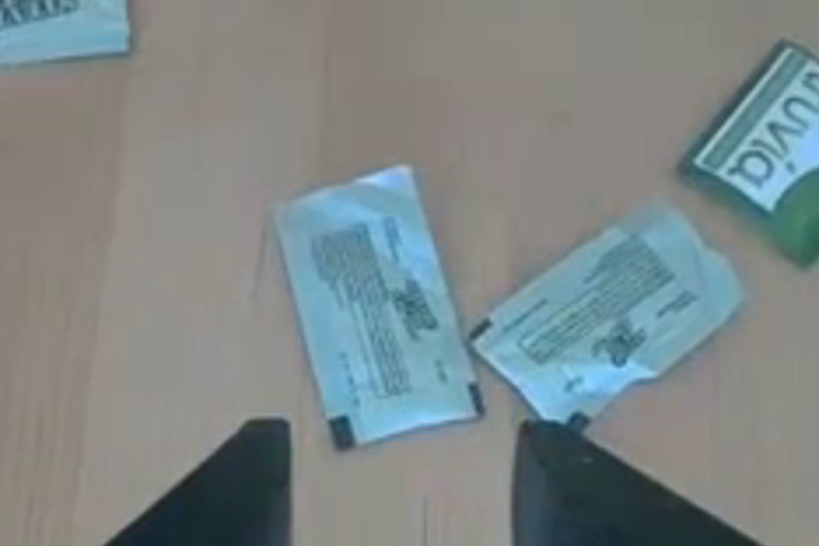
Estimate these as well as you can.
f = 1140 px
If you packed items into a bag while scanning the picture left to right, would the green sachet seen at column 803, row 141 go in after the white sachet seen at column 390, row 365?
Yes

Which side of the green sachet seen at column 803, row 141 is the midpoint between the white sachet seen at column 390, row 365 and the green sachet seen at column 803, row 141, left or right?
Left

